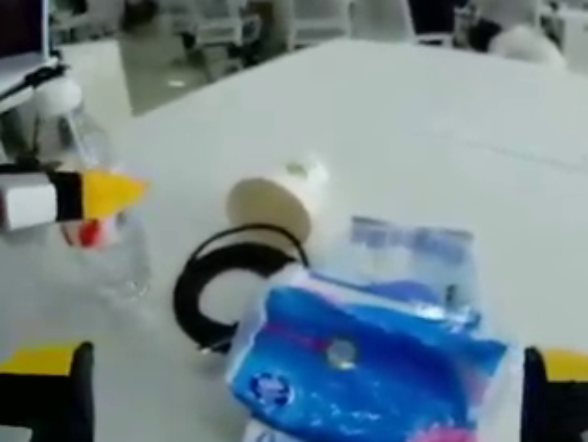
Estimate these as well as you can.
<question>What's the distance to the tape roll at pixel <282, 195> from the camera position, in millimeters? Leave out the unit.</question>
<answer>302</answer>
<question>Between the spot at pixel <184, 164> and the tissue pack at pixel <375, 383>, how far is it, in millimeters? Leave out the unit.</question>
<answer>379</answer>
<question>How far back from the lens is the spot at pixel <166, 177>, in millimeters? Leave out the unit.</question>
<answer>459</answer>
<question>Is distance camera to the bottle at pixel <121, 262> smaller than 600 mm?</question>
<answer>Yep.</answer>
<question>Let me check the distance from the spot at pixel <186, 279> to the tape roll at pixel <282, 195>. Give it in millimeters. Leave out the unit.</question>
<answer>100</answer>
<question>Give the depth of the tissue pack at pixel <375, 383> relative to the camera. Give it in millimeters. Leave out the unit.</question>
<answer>188</answer>
